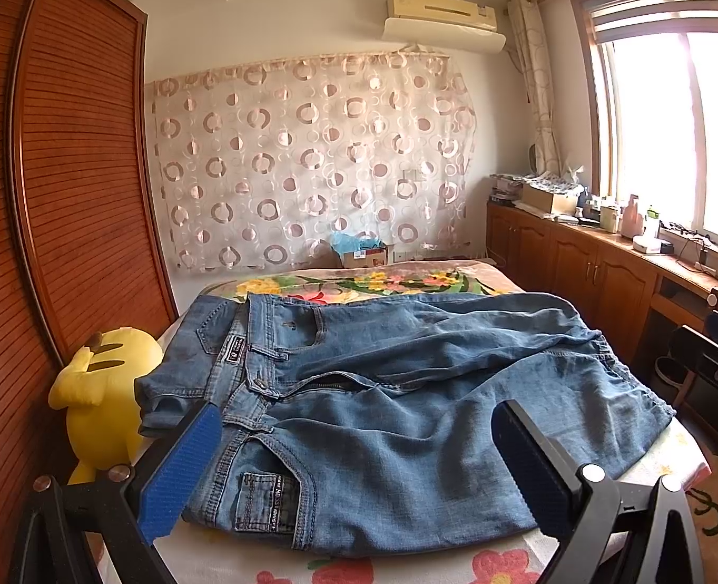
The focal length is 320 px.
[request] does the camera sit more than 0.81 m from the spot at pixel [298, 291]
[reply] Yes.
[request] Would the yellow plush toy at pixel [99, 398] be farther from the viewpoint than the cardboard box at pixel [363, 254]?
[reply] No.
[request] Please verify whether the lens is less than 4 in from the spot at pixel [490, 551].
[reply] No.
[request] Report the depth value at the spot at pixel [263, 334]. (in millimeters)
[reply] About 455 mm from the camera.
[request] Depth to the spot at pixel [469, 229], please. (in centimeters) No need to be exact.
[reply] 233 cm.
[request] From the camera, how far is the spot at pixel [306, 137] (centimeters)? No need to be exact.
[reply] The depth is 198 cm.
